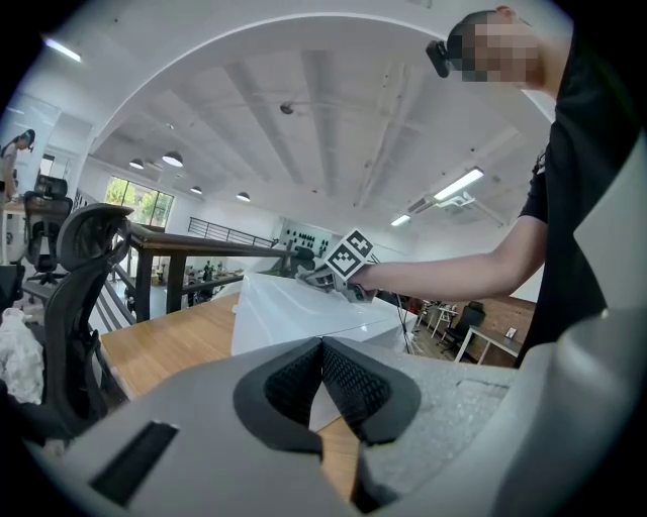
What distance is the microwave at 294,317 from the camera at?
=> 21.3 centimetres
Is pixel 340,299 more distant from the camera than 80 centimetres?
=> No
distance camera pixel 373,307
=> 39.9 centimetres
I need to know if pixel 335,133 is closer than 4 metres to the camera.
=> Yes
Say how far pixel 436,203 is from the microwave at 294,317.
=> 363.3 centimetres
